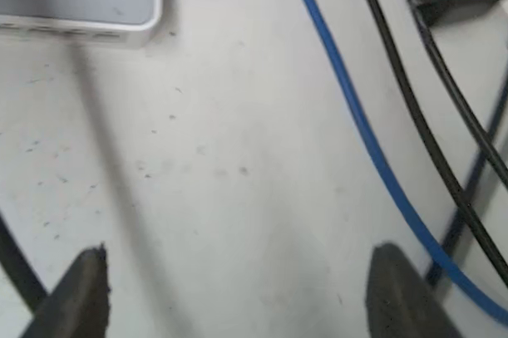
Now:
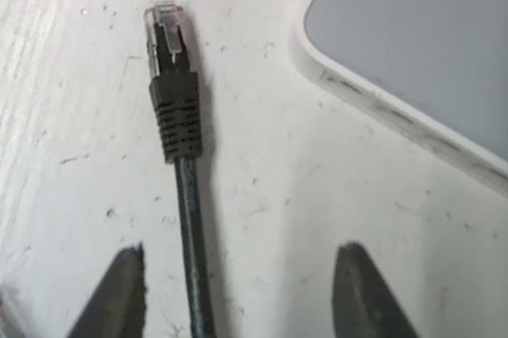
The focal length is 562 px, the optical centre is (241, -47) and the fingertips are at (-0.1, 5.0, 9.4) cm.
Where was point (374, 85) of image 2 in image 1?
out of view
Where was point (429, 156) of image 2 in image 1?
[39, 44]
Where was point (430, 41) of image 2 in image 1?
out of view
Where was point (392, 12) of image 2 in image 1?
out of view
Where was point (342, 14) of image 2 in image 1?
out of view
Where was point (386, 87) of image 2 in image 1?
out of view
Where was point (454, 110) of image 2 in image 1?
[38, 8]
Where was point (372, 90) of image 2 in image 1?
out of view
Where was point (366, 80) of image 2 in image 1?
out of view
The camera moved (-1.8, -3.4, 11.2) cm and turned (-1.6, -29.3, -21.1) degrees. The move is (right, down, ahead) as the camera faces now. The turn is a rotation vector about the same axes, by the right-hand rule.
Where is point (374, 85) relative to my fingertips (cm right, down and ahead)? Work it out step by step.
Same point in image 1: out of view, so can't triangulate
Estimated depth ≈ 15.1 cm
Right of the camera ≈ 3.6 cm
Down from the camera ≈ 3.3 cm
From the fingertips = (right, down, depth) - fingertips = (3.6, 3.3, 15.1) - (-0.1, 5.0, 9.4) = (3.7, -1.7, 5.7) cm
Between the fingers? no
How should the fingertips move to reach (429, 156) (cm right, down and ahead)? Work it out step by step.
Same point in image 1: (39, 44)
Lens distortion: small
With the camera's turn undone = (39, 44) rotated by (1.6, 29.3, 21.1) degrees = (314, 1)
Shift in y = 1 - 156 = -155 px
Pixels from centre = 1 - (-47) = 48 px
Depth = (focal length · move down - pixels from centre · move ahead) / shift = (562 · (-3.4) - 48 · 11.2) / (-155) = (-1910.8 - 537.6) / (-155) = -2448.4 / (-155) = 15.8 cm
Right of the camera ≈ 5.3 cm
Down from the camera ≈ 5.4 cm
From the fingertips = (right, down, depth) - fingertips = (5.3, 5.4, 15.8) - (-0.1, 5.0, 9.4) = (5.4, 0.4, 6.4) cm
Between the fingers? no
